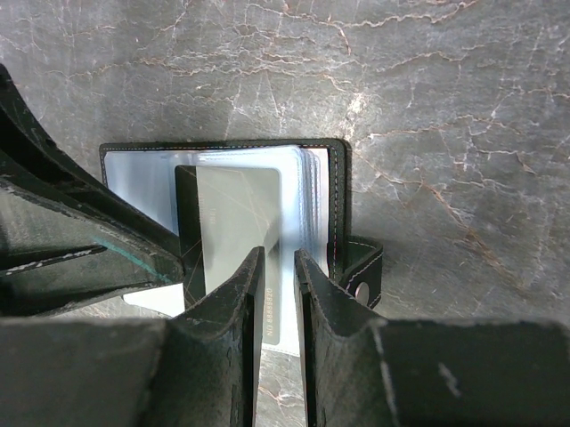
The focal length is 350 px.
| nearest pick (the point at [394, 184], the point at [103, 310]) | the point at [394, 184] |
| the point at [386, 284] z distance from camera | 146 mm |
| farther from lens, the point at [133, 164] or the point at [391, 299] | the point at [133, 164] |
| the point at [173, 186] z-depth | 182 mm |
